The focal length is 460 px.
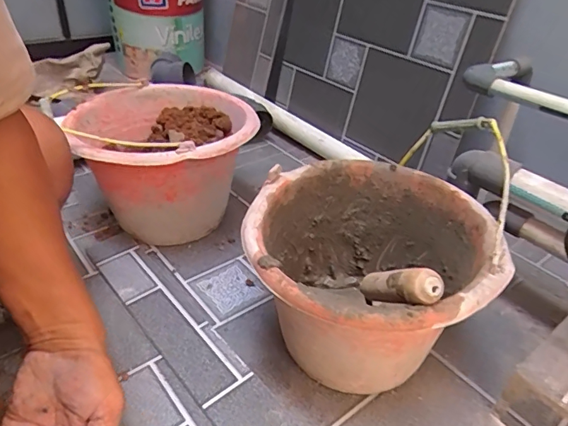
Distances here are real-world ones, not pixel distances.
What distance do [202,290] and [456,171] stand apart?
0.409 meters

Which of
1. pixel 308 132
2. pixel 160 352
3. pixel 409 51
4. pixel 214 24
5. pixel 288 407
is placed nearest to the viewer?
pixel 288 407

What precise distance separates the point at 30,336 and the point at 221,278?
0.314m

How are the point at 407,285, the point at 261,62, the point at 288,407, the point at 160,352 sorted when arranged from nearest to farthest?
the point at 407,285, the point at 288,407, the point at 160,352, the point at 261,62

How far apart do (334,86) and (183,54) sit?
0.563 meters

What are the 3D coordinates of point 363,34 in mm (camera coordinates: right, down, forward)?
(163, -365, 932)

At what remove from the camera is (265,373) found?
0.564 m

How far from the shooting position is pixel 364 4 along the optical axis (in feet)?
2.980

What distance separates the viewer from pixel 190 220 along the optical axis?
2.417ft

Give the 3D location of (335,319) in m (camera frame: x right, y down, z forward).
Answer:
(0.045, 0.094, 0.403)

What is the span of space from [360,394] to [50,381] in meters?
0.336

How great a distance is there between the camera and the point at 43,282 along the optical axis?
40.5 cm

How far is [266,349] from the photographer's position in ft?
1.950

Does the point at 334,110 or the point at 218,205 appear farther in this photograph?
the point at 334,110

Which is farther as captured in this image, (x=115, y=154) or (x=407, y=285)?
(x=115, y=154)

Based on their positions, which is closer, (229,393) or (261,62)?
(229,393)

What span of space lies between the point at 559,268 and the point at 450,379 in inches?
13.03

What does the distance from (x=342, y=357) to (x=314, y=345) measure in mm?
32

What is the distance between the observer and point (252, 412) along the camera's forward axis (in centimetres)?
51.2

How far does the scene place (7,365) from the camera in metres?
0.650

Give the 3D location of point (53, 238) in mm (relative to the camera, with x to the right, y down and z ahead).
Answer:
(-207, 23, 412)

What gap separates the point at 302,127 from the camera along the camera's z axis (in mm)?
1048

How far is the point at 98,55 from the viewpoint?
1275 millimetres
